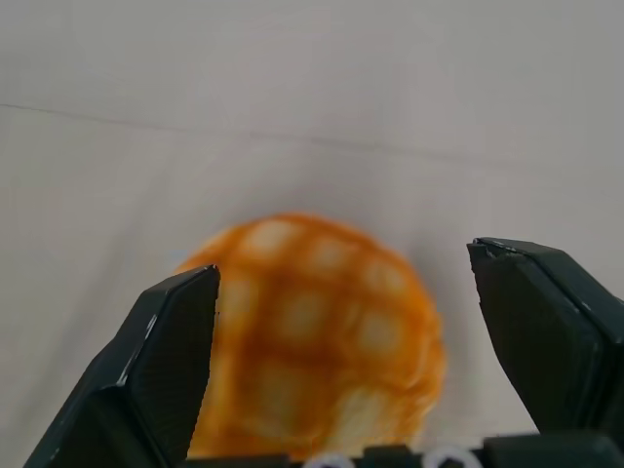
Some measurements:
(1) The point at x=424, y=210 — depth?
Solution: 176 millimeters
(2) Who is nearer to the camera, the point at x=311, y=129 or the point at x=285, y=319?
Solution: the point at x=285, y=319
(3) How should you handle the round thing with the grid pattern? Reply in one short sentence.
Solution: Close the fingers gently around its sides, since it looks like soft food that could be crushed.
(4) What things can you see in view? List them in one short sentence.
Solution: I can see a round waffle-like item on a pale surface and the two black fingers of my gripper.
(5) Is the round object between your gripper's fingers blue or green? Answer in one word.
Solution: Orange.
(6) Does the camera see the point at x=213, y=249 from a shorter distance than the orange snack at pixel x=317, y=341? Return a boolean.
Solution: false
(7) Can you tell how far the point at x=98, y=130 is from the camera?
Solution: 207 millimeters
